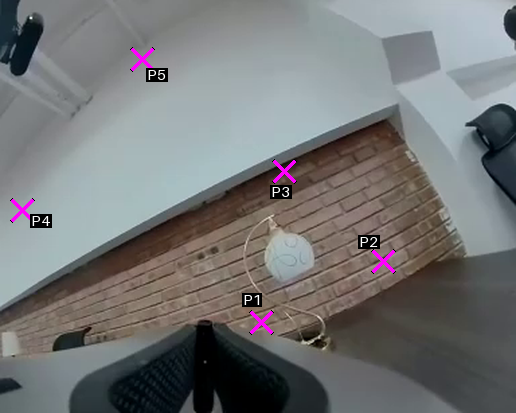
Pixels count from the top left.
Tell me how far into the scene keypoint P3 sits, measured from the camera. approx. 989 mm
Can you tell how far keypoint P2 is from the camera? approx. 809 mm
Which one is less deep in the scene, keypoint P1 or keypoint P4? keypoint P1
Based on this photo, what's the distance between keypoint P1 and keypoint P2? approx. 571 mm
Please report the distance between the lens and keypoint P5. approx. 1327 mm
